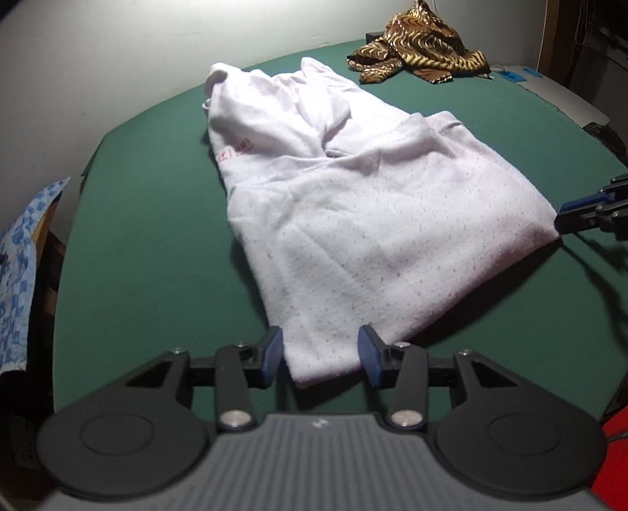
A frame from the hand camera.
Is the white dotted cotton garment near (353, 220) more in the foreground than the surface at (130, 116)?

yes

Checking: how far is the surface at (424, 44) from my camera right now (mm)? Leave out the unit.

399

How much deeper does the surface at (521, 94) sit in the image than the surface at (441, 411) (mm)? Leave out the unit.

242

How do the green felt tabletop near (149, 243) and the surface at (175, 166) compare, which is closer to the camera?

green felt tabletop near (149, 243)

